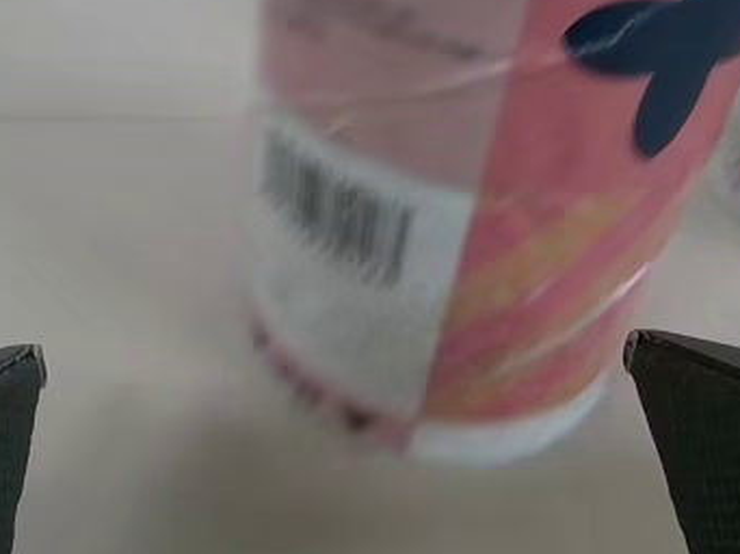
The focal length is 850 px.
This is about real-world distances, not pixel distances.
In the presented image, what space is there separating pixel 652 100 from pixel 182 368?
9.0cm

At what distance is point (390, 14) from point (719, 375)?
5.2cm

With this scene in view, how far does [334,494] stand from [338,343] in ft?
0.083

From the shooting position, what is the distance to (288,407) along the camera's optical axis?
0.488 feet

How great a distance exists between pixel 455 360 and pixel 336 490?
1.19 inches

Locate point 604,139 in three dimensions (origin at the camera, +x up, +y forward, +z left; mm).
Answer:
(16, 104, -28)

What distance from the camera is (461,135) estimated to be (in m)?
0.103

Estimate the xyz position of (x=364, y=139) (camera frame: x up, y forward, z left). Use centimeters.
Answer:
(1.7, 10.8, 0.1)

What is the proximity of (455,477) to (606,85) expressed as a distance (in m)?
0.071

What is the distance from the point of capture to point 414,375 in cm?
12.9

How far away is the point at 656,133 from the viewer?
106 mm

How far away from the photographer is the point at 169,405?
144 mm

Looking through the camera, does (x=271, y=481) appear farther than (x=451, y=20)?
Yes

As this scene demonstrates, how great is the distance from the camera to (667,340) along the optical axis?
0.097 m

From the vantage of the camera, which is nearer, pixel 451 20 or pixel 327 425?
pixel 451 20

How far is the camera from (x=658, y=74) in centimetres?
10.0

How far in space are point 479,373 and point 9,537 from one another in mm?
70

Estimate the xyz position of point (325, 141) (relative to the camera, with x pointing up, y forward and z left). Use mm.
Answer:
(18, 112, 6)

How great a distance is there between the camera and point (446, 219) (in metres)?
0.111

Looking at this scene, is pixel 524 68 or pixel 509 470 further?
pixel 509 470

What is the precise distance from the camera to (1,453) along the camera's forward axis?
0.084 metres
